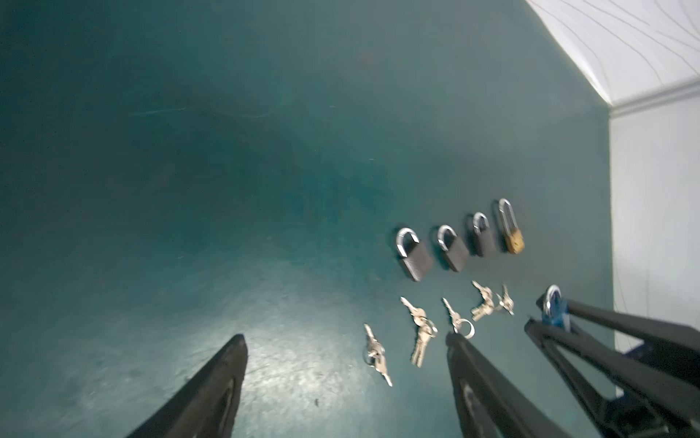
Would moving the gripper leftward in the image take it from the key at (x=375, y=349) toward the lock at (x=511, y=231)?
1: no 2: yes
1
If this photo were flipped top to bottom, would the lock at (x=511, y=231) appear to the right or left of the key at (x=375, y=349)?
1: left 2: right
2
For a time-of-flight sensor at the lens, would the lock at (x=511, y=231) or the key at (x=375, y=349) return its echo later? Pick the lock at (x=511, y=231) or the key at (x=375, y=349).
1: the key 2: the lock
2
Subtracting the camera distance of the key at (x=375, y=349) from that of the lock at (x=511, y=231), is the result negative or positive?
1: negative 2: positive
2
